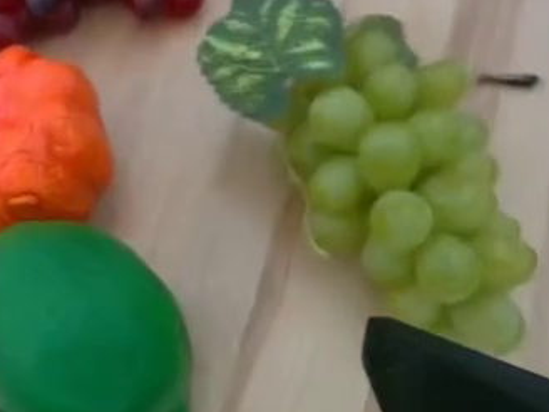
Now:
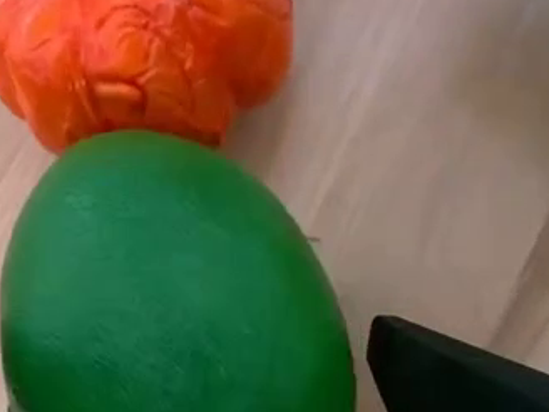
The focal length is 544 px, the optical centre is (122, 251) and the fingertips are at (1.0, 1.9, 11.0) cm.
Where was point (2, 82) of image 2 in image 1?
out of view
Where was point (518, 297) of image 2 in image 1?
[256, 303]
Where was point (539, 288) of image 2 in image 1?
[265, 297]
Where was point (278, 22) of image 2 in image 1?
[104, 145]
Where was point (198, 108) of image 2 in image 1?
[72, 200]
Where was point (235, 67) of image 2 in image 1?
[87, 174]
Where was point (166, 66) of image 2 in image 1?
[48, 180]
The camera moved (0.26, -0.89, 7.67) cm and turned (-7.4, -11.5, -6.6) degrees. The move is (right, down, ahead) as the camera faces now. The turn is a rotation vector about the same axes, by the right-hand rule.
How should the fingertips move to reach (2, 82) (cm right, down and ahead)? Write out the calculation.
Match in image 1: out of view, so can't triangulate
Depth by eye ≈ 13.1 cm
Right of the camera = (x - centre x) · depth / focal length = (2 - 122) · 13.1 / 544 = -2.9 cm
Down from the camera = (y - centre y) · depth / focal length = (82 - 251) · 13.1 / 544 = -4.1 cm
Offset = (right, down, depth) - fingertips = (-2.9, -4.1, 13.1) - (1.0, 1.9, 11.0) = (-3.9, -6.0, 2.1) cm
Between the fingers? no
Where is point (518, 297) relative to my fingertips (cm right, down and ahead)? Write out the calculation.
Match in image 1: (256, 303)
Lens distortion: small
Without the rotation = (256, 303) rotated by (7.4, 11.5, 6.6) degrees = (375, 256)
Parallax in x = 375 - 518 = -143 px
Pixels from centre = 375 - 122 = 253 px
Depth = (focal length · move right - pixels from centre · move ahead) / parallax = (544 · 0.26 - 253 · 7.67) / (-143) = (141.44 - 1940.51) / (-143) = -1799.07 / (-143) = 12.6 cm
Right of the camera = (x - centre x) · depth / focal length = (518 - 122) · 12.6 / 544 = 9.2 cm
Down from the camera = (y - centre y) · depth / focal length = (297 - 251) · 12.6 / 544 = 1.1 cm
Offset = (right, down, depth) - fingertips = (9.2, 1.1, 12.6) - (1.0, 1.9, 11.0) = (8.2, -0.8, 1.6) cm
Between the fingers? no
